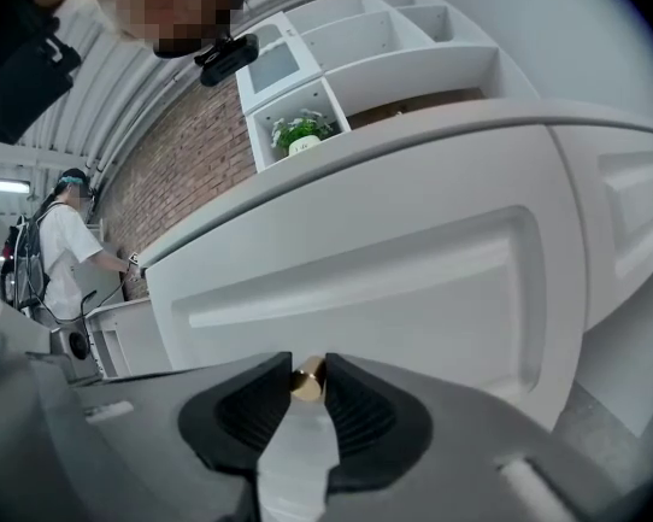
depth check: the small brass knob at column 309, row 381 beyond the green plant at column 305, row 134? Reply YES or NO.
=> NO
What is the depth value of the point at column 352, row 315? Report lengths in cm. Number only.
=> 10.2
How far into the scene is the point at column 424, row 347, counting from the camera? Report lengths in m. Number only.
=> 0.094
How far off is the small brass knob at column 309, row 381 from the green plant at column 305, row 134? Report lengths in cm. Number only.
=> 63.5
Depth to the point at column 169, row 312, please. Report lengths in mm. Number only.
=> 130
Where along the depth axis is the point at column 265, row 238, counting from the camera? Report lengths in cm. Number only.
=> 10.7
